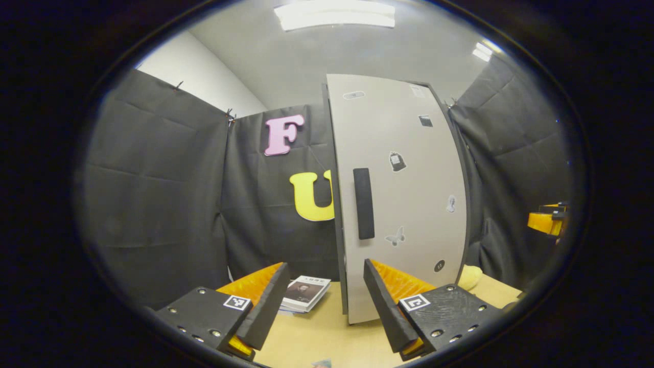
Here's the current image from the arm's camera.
### What is the direct line distance between the surface at <291, 92> and the surface at <261, 250>? Measure in m.
roughly 2.729 meters

### What's the z-distance of the surface at <291, 92> from the camera? Measure in m.
roughly 2.363 meters

### depth of the surface at <261, 250>
Measure in m.
roughly 0.938 meters

### Check whether the distance from the camera to the surface at <345, 203> is below 0.2 meters. Reply YES or NO.
NO

### i need the depth for the surface at <246, 252>
Measure in m.
roughly 0.922 meters

### Depth reading at the surface at <240, 127>? Measure in m.
roughly 1.141 meters

### distance from camera to the surface at <289, 261>? Measure in m.
roughly 0.909 meters

### What is the distance between the camera and the surface at <341, 93>? Measure in m.
roughly 0.458 meters

